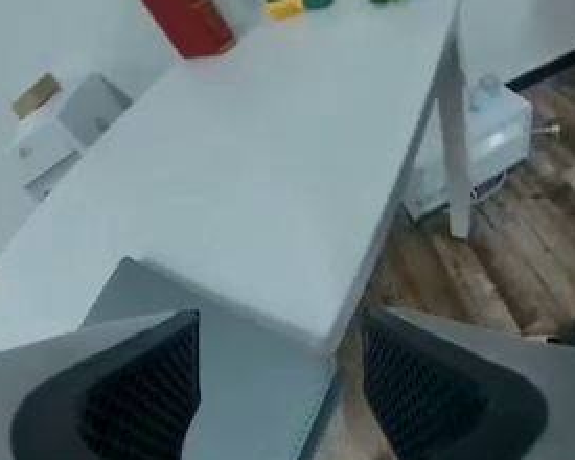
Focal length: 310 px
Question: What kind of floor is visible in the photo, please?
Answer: The floor has a brown wood-plank look.

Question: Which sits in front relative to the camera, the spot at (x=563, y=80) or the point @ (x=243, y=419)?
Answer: That's the point @ (x=243, y=419).

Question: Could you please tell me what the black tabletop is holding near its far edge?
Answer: The tabletop is white, not black; it holds a red object and small colourful items.

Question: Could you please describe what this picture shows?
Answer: A tilted view from above a gripper's two dark, textured fingers shows a flat grey item at the edge of a white table, with a red object and some small colourful items at the far side and white boxy objects beyond the table.

